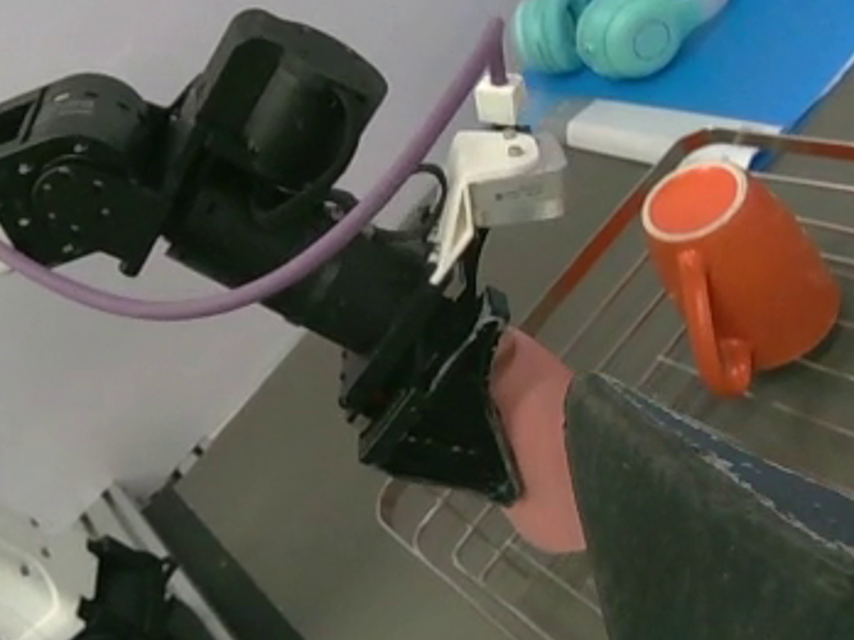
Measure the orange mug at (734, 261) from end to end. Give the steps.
True size ≈ 11.9 cm
Edges: (688, 168), (785, 361)
Apparent size = √((785 - 688)² + (361 - 168)²) = 216 px
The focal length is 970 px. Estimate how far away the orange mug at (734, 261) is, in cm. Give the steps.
Depth = focal length × true size / apparent size = 970 × 11.9 / 216 = 53.4 cm
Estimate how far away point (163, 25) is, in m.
0.864
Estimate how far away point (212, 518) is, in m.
0.806
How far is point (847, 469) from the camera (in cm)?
49.7
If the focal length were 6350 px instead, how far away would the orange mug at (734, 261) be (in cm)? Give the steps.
Depth = focal length × true size / apparent size = 6350 × 11.9 / 216 = 349.8 cm
